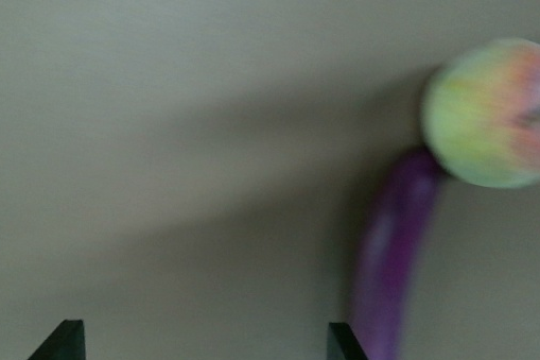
Prompt: Still short of the peach at (501, 112) after the jaws advance 67 millimetres straight ahead? Format: JSON
Response: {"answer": false}

Prompt: What planar move lines the claw up with the peach at (501, 112), no forward motion, in mm? Format: JSON Count right and down as positive.
Response: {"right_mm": 146, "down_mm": -90}

Prompt: If we only count the gripper's forward direction, how far is the eggplant at (390, 266) from the fingertips, in mm? Format: JSON
Response: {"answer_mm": 98}

Prompt: left shift needed to align gripper with the eggplant at (390, 266)? Format: JSON
Response: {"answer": false}

